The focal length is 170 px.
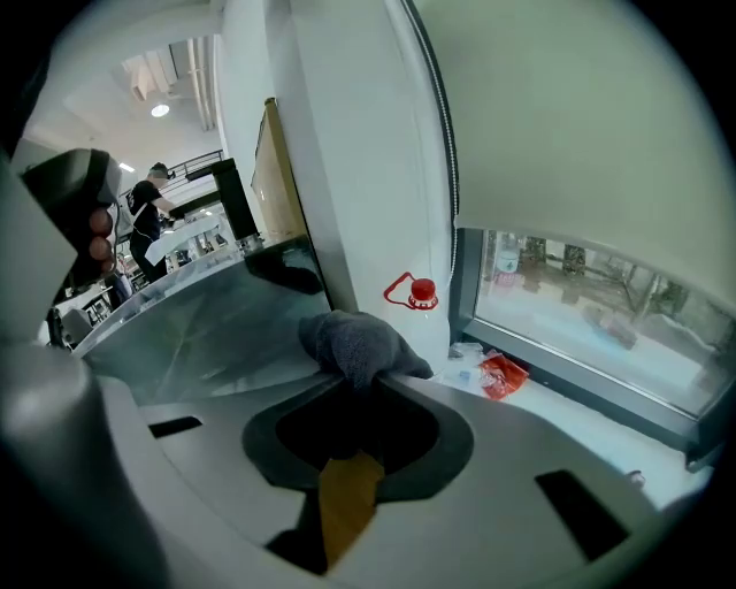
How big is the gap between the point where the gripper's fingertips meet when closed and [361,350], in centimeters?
2.1

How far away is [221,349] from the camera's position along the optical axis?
0.439 feet

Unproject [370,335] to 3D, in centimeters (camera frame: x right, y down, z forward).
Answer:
(0.3, 2.7, 10.2)

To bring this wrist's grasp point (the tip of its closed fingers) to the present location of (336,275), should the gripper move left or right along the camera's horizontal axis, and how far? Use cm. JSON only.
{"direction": "left", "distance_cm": 3.5}

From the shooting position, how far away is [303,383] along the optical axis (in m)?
0.08

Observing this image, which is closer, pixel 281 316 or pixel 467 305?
pixel 281 316

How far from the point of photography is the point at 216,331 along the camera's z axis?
0.13 meters

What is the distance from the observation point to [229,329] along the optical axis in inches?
5.35

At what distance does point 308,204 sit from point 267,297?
0.449 ft

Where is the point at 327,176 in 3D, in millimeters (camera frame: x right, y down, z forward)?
(-39, -116, 155)

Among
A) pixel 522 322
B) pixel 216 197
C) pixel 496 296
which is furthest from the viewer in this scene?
pixel 496 296

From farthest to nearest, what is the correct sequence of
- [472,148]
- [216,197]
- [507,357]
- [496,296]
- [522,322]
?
[496,296] > [522,322] > [507,357] > [216,197] > [472,148]

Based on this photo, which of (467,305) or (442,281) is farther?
(467,305)

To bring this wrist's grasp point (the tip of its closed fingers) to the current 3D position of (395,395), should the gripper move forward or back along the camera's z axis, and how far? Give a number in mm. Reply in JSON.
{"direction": "back", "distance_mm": 29}

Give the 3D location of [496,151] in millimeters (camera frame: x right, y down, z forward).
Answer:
(183, -196, 170)

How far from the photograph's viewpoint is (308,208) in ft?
0.72

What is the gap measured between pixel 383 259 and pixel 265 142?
0.939ft

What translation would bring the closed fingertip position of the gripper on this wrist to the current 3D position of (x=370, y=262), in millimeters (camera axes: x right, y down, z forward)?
(13, -89, 116)

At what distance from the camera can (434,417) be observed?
57mm

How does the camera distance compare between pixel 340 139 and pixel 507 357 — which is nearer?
pixel 340 139

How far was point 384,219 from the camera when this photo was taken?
215 mm

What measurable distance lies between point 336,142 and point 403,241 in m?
0.15

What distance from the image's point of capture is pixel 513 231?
0.20 meters

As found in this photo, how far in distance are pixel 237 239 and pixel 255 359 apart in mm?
270

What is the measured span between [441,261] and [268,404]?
34.5 cm

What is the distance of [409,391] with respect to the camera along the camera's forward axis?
0.07 metres

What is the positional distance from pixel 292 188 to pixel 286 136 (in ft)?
0.24
